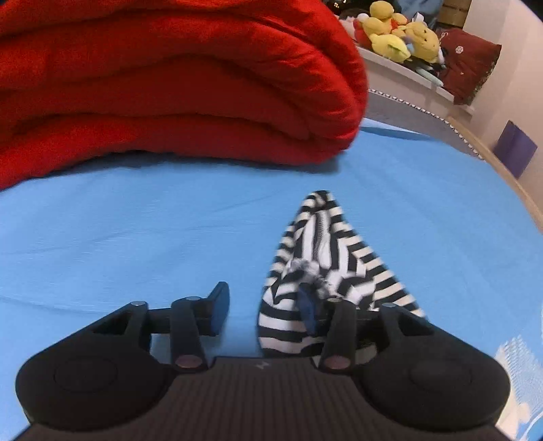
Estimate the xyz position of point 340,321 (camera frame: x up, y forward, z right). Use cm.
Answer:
(-3.4, 8.3, 2.7)

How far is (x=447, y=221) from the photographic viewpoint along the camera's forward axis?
31.3 cm

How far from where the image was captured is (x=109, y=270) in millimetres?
170

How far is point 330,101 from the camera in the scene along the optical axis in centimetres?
20.9

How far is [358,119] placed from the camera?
246mm

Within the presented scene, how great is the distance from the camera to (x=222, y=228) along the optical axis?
224 mm

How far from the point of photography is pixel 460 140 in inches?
27.48

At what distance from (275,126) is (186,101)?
0.09 meters

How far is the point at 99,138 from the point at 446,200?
1.654 feet

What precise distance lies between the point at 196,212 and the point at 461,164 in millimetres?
675

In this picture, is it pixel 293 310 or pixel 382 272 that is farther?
pixel 382 272

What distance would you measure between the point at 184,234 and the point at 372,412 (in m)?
0.20

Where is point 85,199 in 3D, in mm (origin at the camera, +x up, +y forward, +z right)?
(29, 206, -181)

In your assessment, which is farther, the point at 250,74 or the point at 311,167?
the point at 311,167

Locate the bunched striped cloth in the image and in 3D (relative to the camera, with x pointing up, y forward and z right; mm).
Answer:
(319, 257), at (-22, 186, 40)

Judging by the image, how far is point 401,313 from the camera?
0.08m

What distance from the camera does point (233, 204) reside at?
0.24m
